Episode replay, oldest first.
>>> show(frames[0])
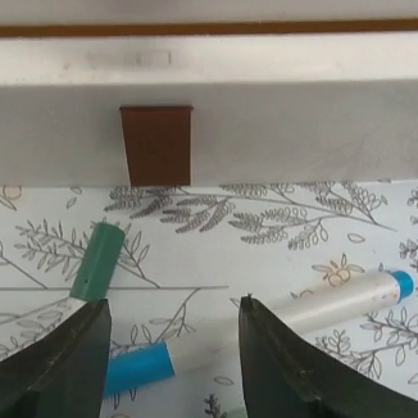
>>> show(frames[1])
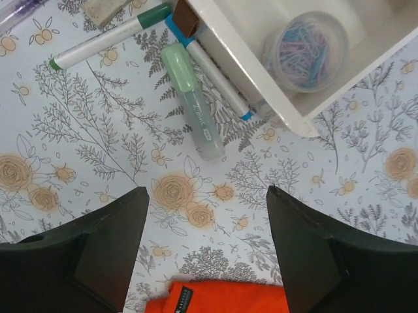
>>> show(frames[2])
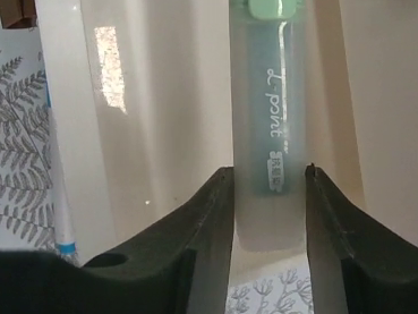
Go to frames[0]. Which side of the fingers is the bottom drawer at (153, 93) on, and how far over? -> left: 0.005m
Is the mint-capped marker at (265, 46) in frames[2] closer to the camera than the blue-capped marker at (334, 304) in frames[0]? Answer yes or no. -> yes
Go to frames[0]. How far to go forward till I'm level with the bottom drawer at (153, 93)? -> 0.037m
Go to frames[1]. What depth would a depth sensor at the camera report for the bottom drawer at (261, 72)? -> 0.187m
